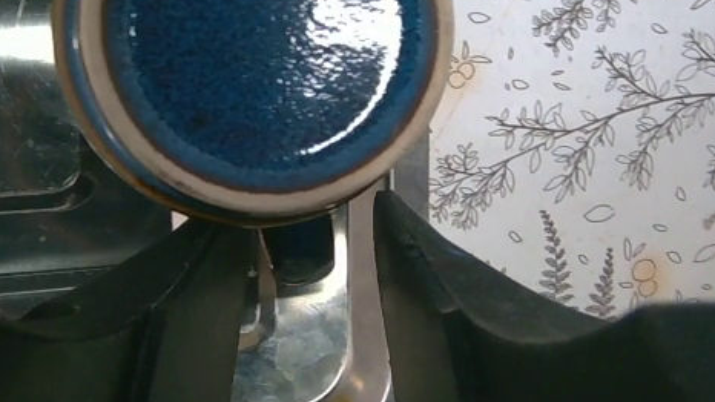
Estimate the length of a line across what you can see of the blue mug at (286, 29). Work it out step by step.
Actual span: about 5.8 cm
Edge pixels: (54, 29), (451, 29)
Span in the image = 451 - 54 = 397 px
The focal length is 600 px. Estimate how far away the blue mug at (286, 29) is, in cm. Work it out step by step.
Depth = focal length * actual span / span in the image = 600 * 5.8 / 397 = 8.8 cm
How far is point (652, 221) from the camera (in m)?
0.19
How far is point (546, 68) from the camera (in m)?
0.18
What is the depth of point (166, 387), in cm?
7.1
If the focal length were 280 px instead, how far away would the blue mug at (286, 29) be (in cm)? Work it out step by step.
Depth = focal length * actual span / span in the image = 280 * 5.8 / 397 = 4.1 cm
